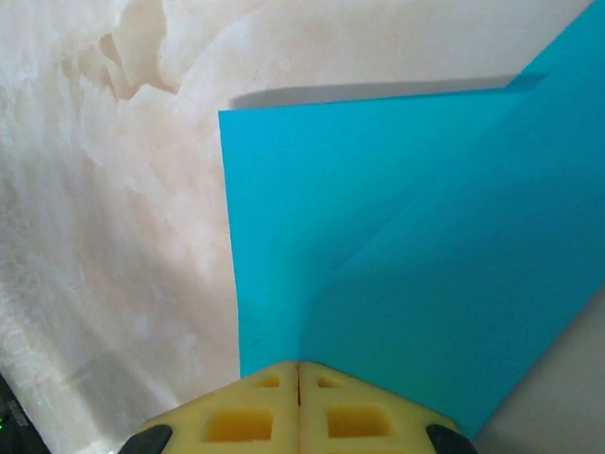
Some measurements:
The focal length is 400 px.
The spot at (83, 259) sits 0.176 meters from the camera.
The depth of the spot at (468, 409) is 0.065 meters.
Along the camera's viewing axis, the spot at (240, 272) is 0.099 meters out.
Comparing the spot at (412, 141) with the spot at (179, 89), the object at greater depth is the spot at (179, 89).
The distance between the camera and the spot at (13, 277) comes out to 0.278 meters.
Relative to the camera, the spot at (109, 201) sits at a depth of 0.146 meters.
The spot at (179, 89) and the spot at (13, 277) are 0.256 meters apart.
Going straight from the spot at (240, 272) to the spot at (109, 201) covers 0.076 meters.
